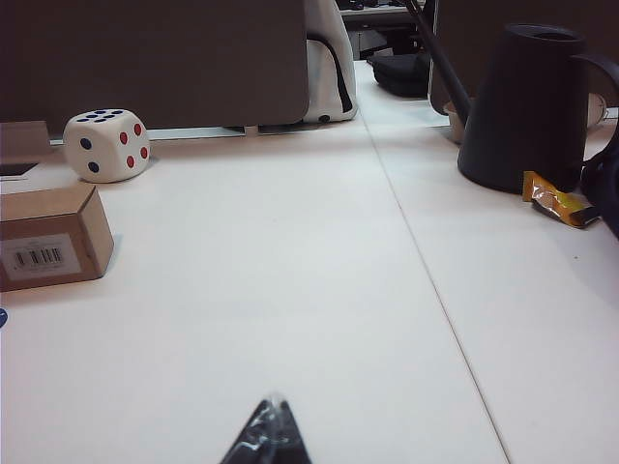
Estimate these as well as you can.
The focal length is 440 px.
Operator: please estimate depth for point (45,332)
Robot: approx. 339 millimeters
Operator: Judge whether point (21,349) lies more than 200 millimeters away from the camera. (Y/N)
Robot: Y
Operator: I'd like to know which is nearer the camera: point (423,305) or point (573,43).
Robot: point (423,305)
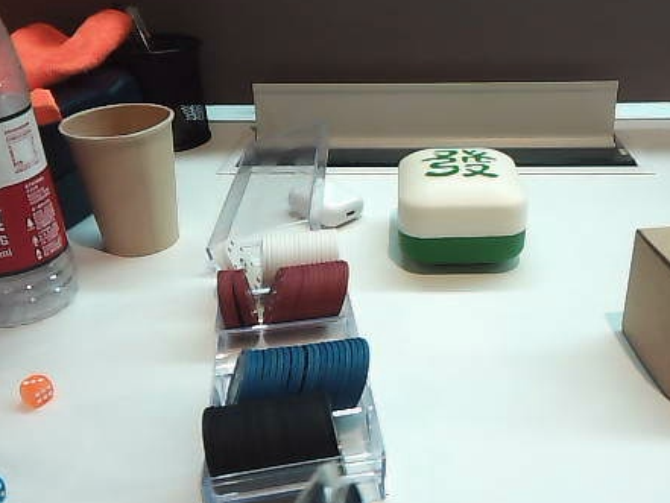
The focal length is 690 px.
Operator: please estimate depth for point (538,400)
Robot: approx. 346 millimeters
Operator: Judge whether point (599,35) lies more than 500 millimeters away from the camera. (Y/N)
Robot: Y
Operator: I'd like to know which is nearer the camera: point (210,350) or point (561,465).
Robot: point (561,465)
